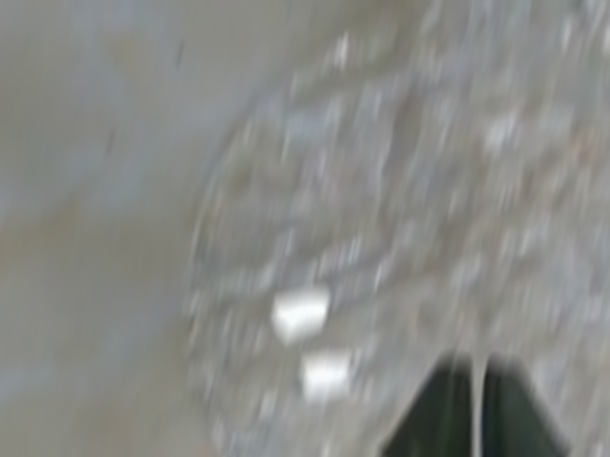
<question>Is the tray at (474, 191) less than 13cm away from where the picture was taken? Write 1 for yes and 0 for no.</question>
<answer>0</answer>
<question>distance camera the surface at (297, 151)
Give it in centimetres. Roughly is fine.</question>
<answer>roughly 18cm</answer>
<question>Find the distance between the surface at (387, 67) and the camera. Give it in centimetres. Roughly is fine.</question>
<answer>roughly 17cm</answer>
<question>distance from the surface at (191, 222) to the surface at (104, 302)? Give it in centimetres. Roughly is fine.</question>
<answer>roughly 2cm</answer>
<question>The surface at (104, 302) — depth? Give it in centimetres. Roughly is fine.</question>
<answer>roughly 18cm</answer>
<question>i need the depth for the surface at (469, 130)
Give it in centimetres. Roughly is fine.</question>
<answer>roughly 18cm</answer>
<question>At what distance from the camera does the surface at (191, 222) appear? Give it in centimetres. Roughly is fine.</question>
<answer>roughly 18cm</answer>
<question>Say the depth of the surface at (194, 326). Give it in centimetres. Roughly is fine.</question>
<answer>roughly 19cm</answer>
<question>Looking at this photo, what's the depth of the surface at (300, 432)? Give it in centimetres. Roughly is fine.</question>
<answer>roughly 20cm</answer>
